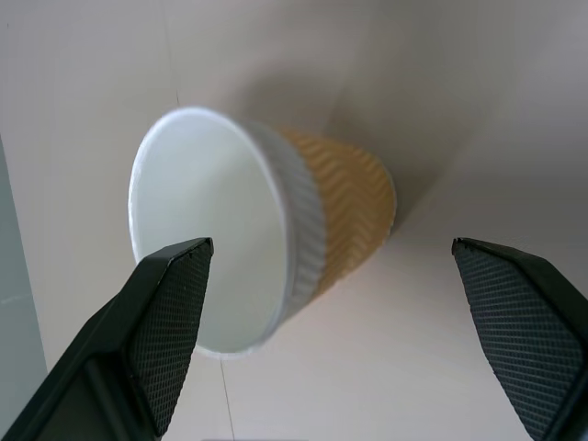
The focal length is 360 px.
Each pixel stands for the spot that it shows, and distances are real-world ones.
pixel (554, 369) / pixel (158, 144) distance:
12 cm.
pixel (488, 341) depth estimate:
9 cm.
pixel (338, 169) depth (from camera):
12 cm.
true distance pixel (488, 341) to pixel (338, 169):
6 cm.
